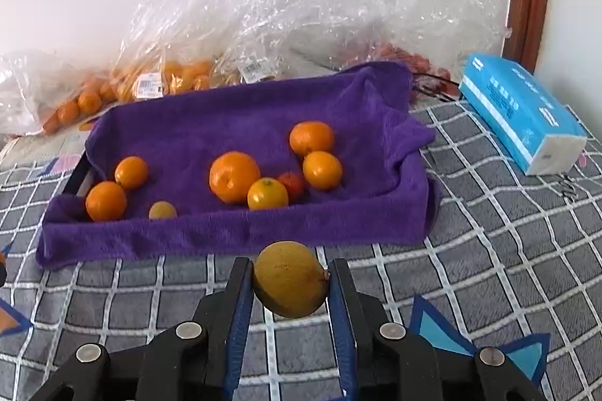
**Would the blue tissue pack have to move leftward in the picture to reach its centre?**
yes

**Held up at the same distance, which would hide a smaller area of the wall behind it, the yellowish fruit near (291, 279) or the blue tissue pack?**
the yellowish fruit

**Would a computed width ratio of the yellowish fruit near (291, 279) over the blue tissue pack above one be a mistake?**
yes

**Which of the blue tissue pack or the yellowish fruit near (291, 279) survives longer if the picture is cropped downward from its top?**
the yellowish fruit

**If the blue tissue pack should be pushed away from the yellowish fruit near (291, 279), do the fingers go on its right or left side in the camera image?**
left

**Would the blue tissue pack have a bigger row number than the yellowish fruit near (291, 279) in an image array where row 0 is the top?**
no

